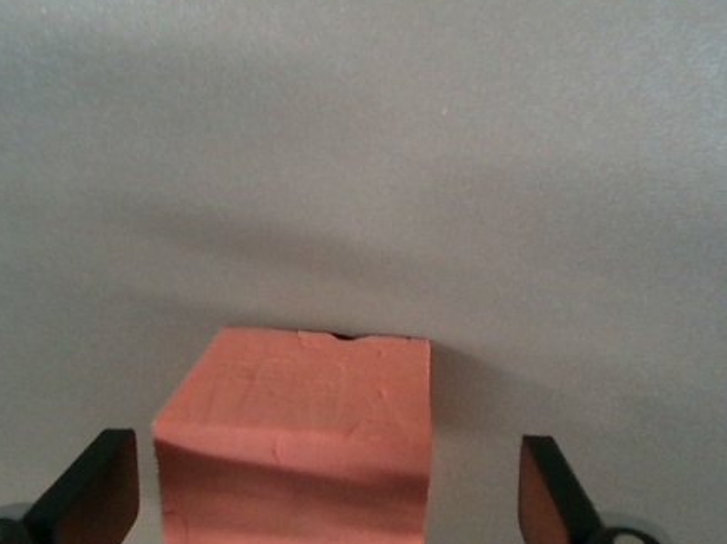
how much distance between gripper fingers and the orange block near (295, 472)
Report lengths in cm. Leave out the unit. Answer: 3.3
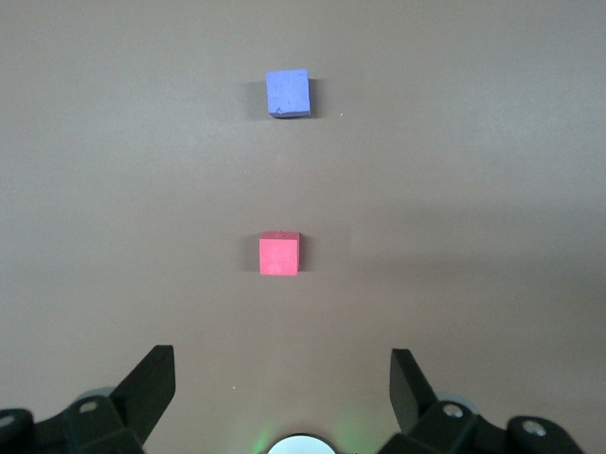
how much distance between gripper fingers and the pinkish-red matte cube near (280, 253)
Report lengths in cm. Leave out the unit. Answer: 41.7
